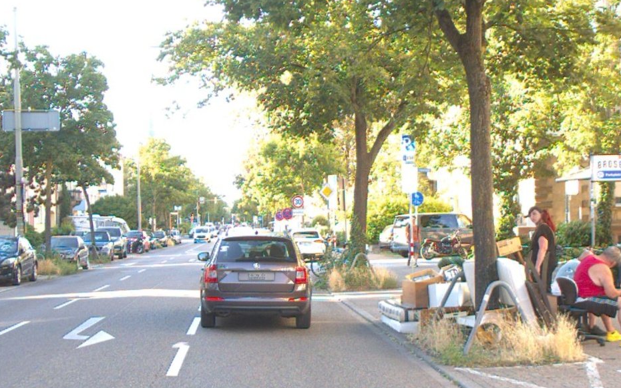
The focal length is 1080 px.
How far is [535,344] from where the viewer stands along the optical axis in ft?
40.3

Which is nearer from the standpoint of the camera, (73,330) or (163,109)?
(73,330)

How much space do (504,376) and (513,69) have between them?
7.12 metres

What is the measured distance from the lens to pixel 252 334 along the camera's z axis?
1574cm

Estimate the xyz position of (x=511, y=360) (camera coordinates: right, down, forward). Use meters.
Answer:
(2.24, 1.78, 12.12)

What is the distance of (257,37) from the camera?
2358 cm

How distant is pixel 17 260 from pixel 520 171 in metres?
22.4

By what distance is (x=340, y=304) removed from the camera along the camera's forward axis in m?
22.2

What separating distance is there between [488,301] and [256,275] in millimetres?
4151

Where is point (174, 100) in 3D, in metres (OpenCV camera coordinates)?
(-3.99, -2.61, 31.50)

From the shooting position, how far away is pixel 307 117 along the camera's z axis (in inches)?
1137

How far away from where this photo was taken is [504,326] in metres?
12.7

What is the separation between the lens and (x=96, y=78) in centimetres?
4187

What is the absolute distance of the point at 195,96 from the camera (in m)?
31.3

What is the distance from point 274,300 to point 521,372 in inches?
198

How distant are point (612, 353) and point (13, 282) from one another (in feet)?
78.1

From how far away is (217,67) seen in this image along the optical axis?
93.7ft

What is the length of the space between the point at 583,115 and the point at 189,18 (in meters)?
17.0

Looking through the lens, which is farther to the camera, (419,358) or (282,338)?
(282,338)

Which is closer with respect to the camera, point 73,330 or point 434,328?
point 434,328

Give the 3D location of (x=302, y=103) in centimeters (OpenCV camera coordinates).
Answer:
(-22, -224, 2813)

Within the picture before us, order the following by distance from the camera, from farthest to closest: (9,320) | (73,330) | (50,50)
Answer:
(50,50) > (9,320) > (73,330)

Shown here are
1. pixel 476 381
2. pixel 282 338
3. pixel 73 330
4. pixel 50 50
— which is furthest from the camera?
pixel 50 50
